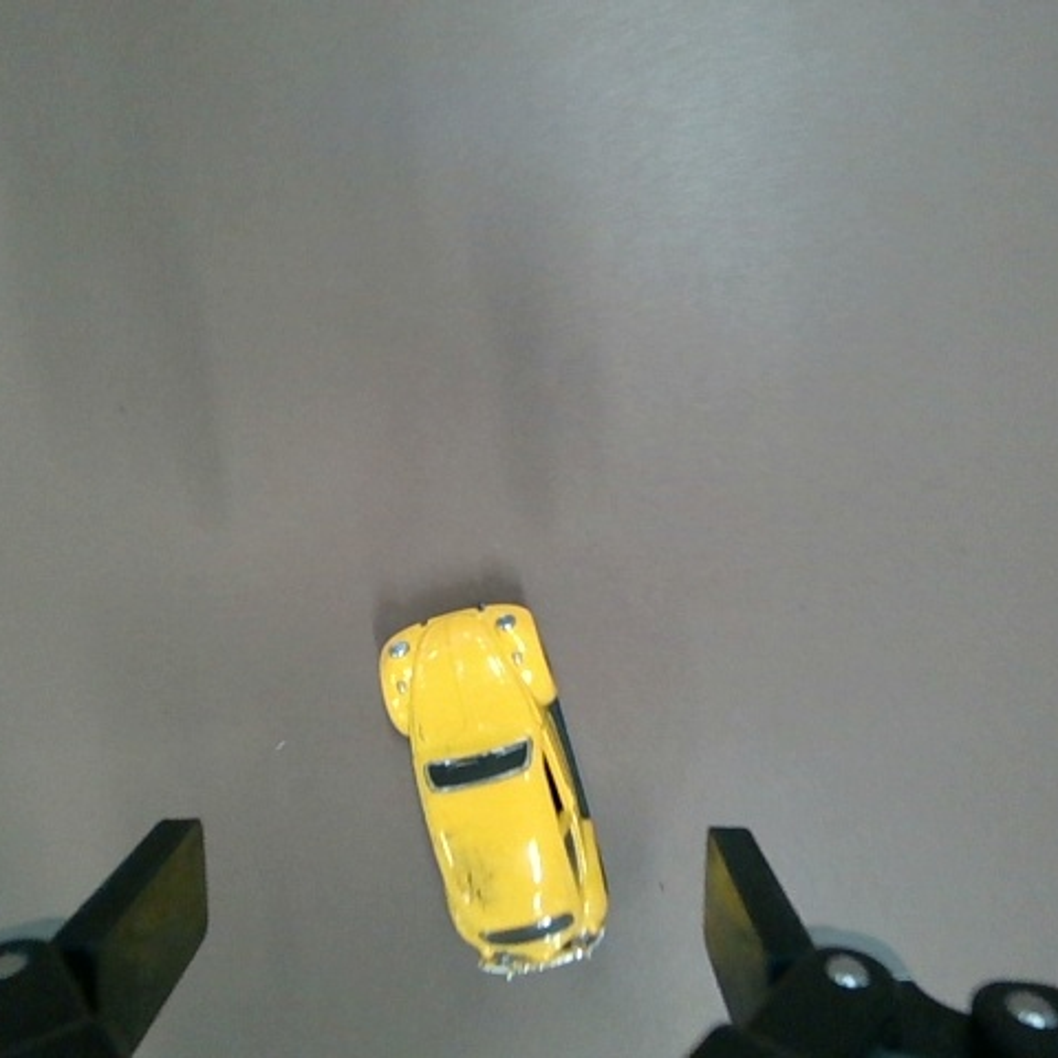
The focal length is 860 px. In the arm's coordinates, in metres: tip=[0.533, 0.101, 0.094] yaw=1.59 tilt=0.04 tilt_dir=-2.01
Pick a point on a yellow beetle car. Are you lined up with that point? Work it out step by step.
Yellow beetle car: pixel (466, 677)
Where the gripper would land: (485, 735)
Error right in the picture ≈ -0.005 m
Error up in the picture ≈ 0.014 m
Picture right, in the arm's axes = (cos(yaw), sin(yaw)) = (cos(1.59), sin(1.59)) = (-0.019, 1.000)
Picture up, in the arm's axes = (-sin(yaw), cos(yaw)) = (-1.000, -0.019)
Move = error right × picture right + error up × picture up = -0.005 × (-0.019, 1.000) + 0.014 × (-1.000, -0.019) = (-0.014, -0.005) m
New position = tip + move = (0.533, 0.101) + (-0.014, -0.005) = (0.519, 0.096) m
Length of the move = √((-0.014)² + (-0.005)²) = 0.015 m
Lined up (within 0.02 m)? 0.015 < 0.02, so yes
